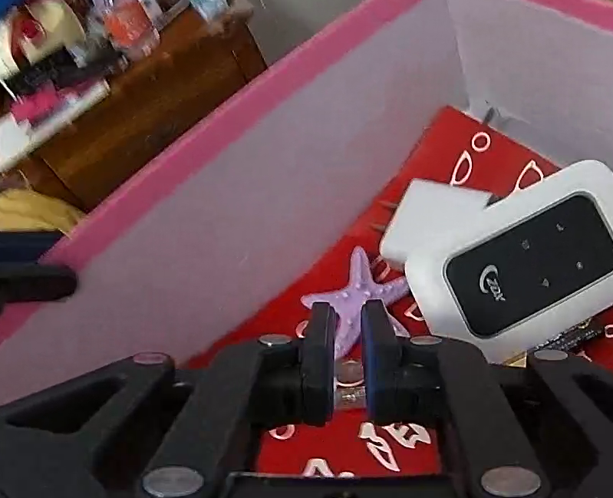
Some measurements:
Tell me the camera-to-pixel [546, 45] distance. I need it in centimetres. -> 21.5 cm
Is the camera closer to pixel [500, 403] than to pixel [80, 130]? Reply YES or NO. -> YES
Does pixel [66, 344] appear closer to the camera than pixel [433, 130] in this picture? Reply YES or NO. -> YES
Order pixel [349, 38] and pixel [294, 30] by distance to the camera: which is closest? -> pixel [349, 38]
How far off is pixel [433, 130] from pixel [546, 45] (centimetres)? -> 8.0 cm
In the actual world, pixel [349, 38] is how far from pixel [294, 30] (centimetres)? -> 111.7 cm
